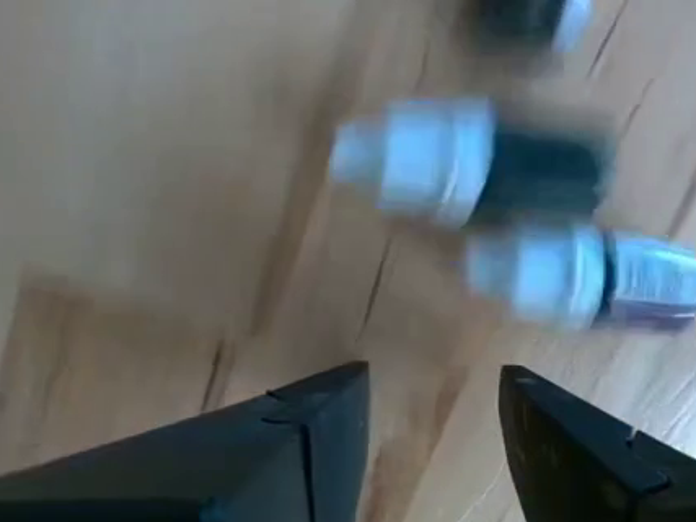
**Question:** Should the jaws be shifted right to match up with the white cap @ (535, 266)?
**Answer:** Yes.

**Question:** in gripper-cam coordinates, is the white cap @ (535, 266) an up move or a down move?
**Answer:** Up.

